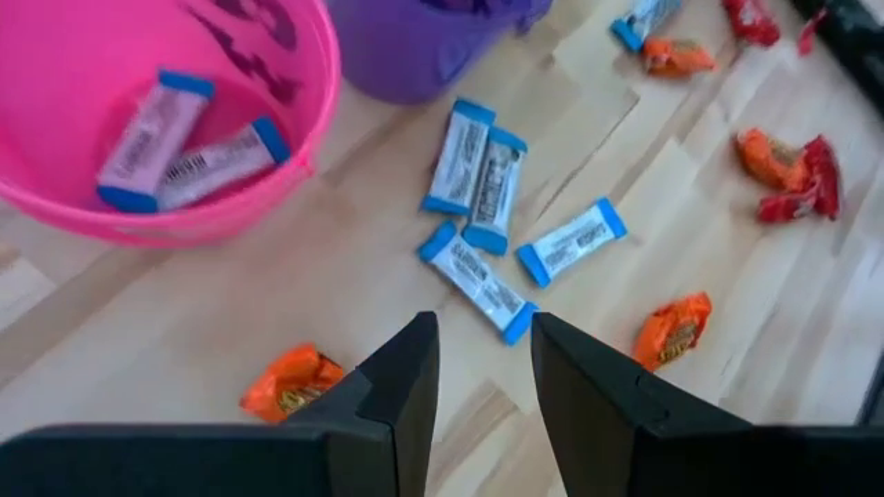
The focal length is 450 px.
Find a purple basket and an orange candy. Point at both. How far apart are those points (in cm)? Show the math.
Purple basket: at (412, 46), depth ≈ 24.5 cm
Orange candy: at (301, 373), depth ≈ 25.7 cm
Difference across the image ≈ 19.4 cm
Depth difference = 25.7 - 24.5 = 1.2 cm
Distance = √(difference across the image² + depth difference²) = √(19.4² + 1.2²) = 19.4 cm
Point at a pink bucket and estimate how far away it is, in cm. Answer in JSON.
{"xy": [84, 49], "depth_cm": 22.5}
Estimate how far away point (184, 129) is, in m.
0.255
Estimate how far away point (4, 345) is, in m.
0.227
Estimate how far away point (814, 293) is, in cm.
43.5
